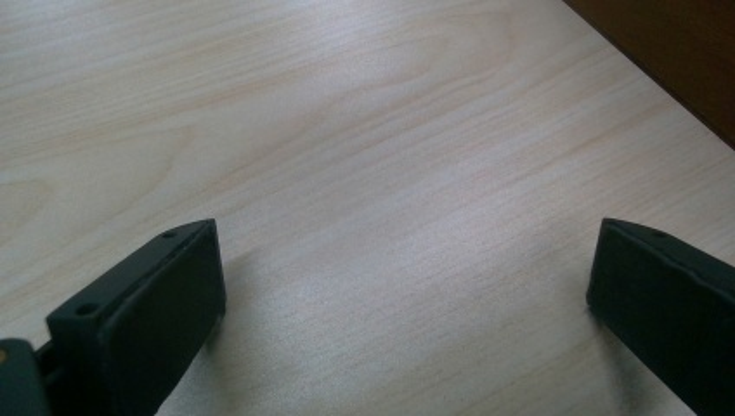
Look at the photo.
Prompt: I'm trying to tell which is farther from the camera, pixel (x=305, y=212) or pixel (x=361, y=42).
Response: Pixel (x=361, y=42).

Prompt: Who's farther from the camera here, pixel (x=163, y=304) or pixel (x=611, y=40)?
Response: Pixel (x=611, y=40).

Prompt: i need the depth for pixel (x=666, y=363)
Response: 0.069 m.

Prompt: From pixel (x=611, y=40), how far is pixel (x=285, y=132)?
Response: 0.126 m.

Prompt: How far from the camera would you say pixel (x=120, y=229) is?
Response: 0.108 m.

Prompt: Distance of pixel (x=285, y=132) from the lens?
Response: 0.122 m.

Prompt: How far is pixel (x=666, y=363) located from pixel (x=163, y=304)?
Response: 0.091 m.

